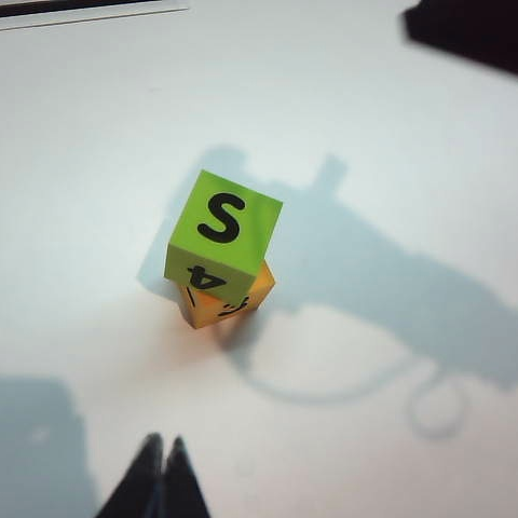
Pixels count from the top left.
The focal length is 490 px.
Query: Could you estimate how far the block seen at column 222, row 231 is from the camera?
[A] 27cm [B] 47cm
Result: A
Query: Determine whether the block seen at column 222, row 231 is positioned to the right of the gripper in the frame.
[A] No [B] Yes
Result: B
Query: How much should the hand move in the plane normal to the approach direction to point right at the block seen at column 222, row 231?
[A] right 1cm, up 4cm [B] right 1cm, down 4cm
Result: B
